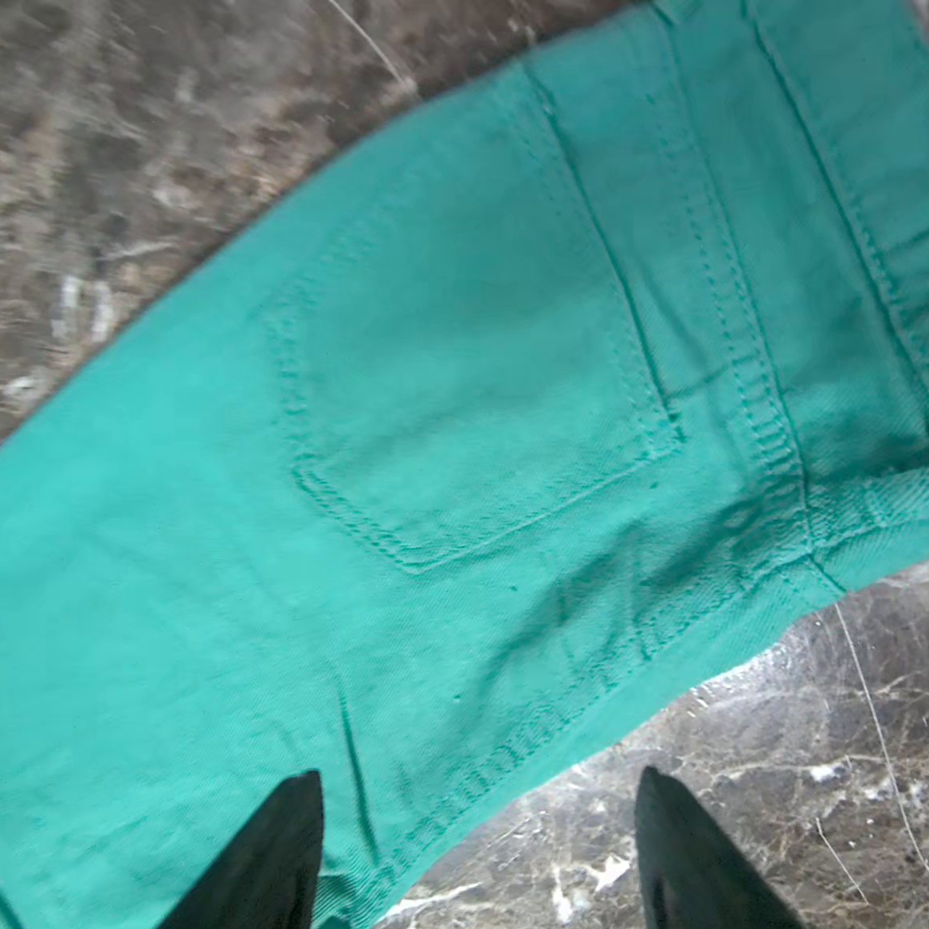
Is the end effector offset to the right relative to the teal cloth at (657, 346)? Reply YES or NO.

NO

Is the back pocket at most 9 millimeters off-axis relative to the gripper? Reply YES or NO.

NO

After a forward step of 70 millimeters, would the gripper's fingertips sit beyond the back pocket? Reply YES or NO.

NO

